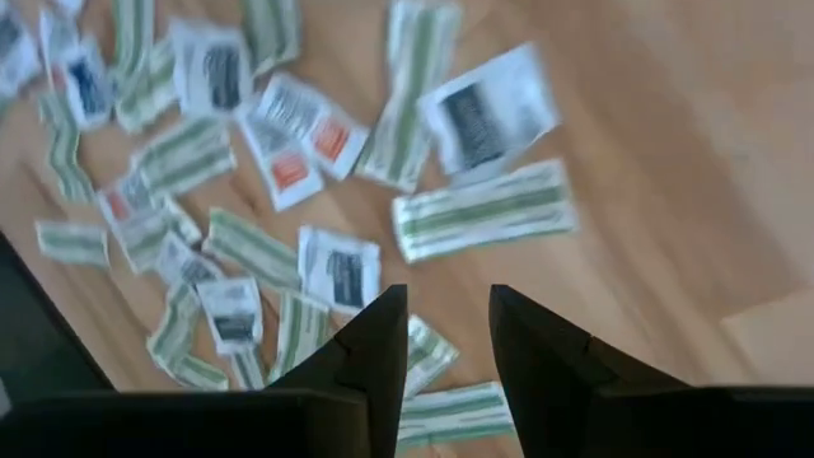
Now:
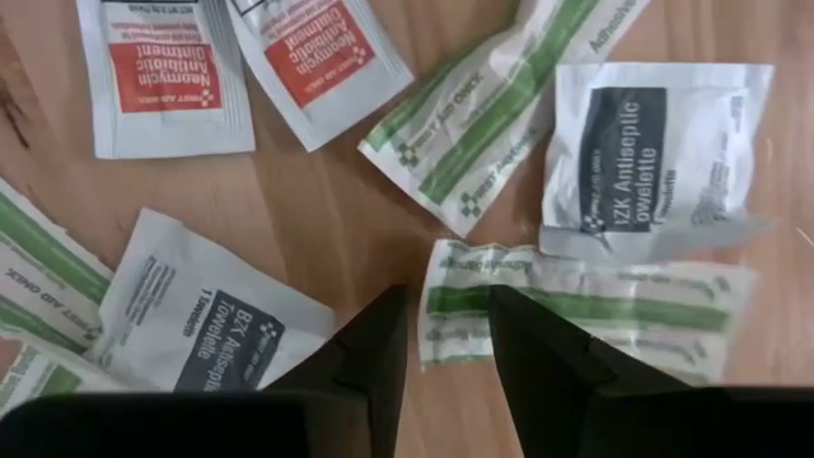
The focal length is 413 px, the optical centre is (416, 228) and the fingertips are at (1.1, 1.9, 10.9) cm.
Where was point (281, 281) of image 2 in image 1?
[354, 238]
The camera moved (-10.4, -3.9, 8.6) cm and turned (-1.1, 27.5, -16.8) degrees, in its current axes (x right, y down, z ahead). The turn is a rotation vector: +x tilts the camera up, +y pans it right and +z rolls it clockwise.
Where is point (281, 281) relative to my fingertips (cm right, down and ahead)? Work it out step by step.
In image 1: (354, 238)
Lens distortion: small
With the camera's turn undone = (354, 238) rotated by (1.1, -27.5, 16.8) degrees = (120, 175)
Shift in x = 120 - 281 = -161 px
Pixels from centre = 120 - 416 = -296 px
Depth = (focal length * move right - pixels from centre * move ahead) / shift = (413 * (-10.4) - (-296) * 8.6) / (-161) = (-4295.2 - (-2545.6)) / (-161) = -1749.6 / (-161) = 10.9 cm
Right of the camera = (x - centre x) * depth / focal length = (281 - 416) * 10.9 / 413 = -3.6 cm
Down from the camera = (y - centre y) * depth / focal length = (281 - 228) * 10.9 / 413 = 1.4 cm
Offset = (right, down, depth) - fingertips = (-3.6, 1.4, 10.9) - (1.1, 1.9, 10.9) = (-4.7, -0.5, 0.0) cm
Between the fingers? maybe
